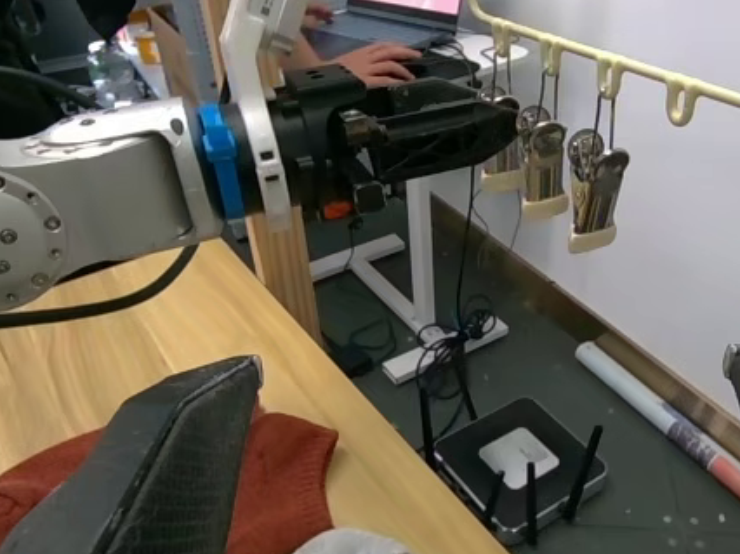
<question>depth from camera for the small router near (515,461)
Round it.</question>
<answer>120 cm</answer>
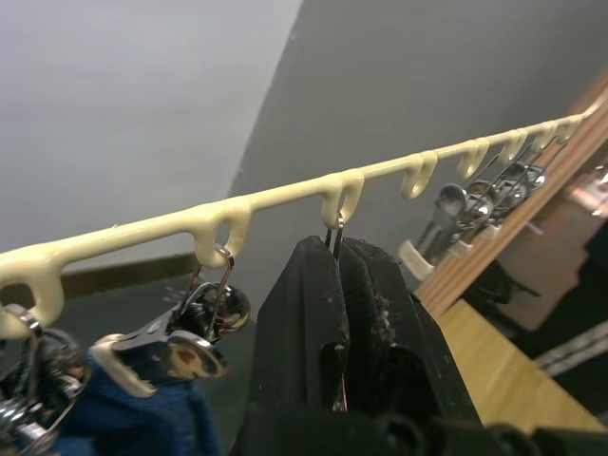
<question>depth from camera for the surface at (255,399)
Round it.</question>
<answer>6 cm</answer>
